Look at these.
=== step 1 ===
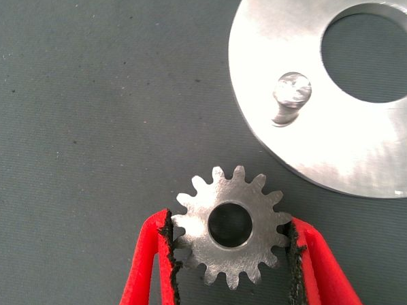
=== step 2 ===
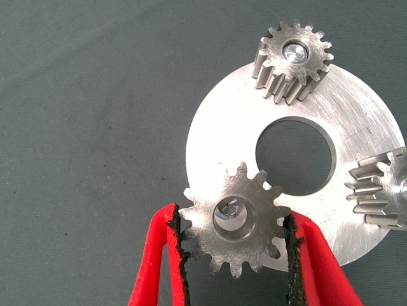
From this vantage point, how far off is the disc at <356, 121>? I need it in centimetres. 15.8 centimetres
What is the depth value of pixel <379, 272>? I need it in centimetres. 14.7 centimetres
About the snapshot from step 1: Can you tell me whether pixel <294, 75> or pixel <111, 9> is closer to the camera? Pixel <294, 75>
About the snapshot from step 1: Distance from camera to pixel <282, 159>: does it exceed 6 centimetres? Yes
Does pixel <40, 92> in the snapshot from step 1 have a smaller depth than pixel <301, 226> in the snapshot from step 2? No
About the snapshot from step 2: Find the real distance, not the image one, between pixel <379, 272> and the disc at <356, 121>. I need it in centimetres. 9.3 centimetres
